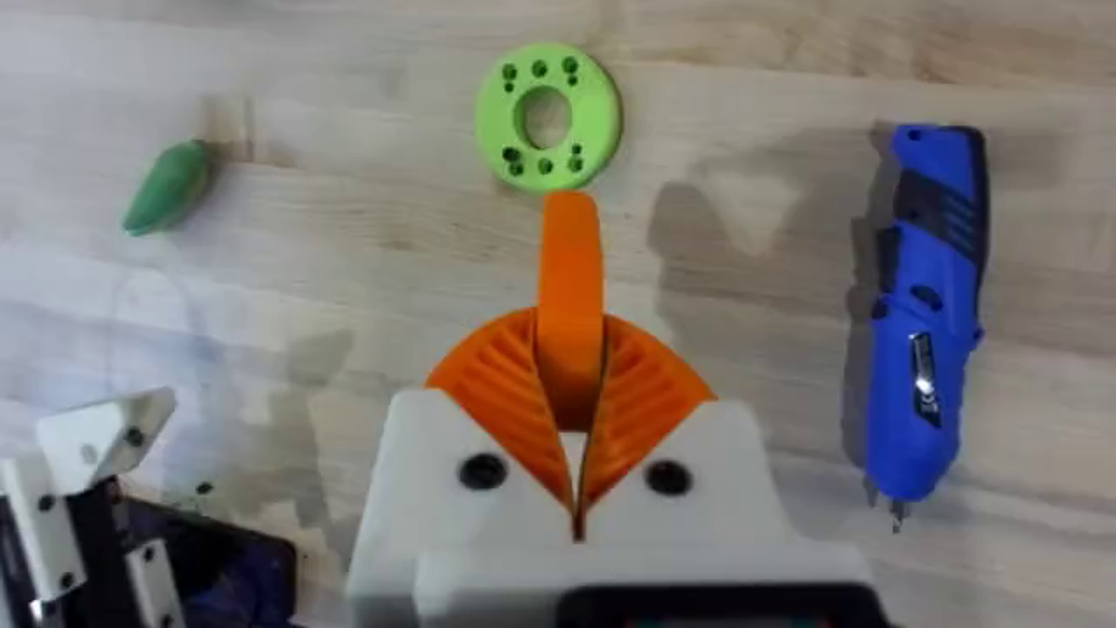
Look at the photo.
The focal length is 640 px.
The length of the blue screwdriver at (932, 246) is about 20.0 cm.
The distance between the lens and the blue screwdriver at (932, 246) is 32.9 cm.
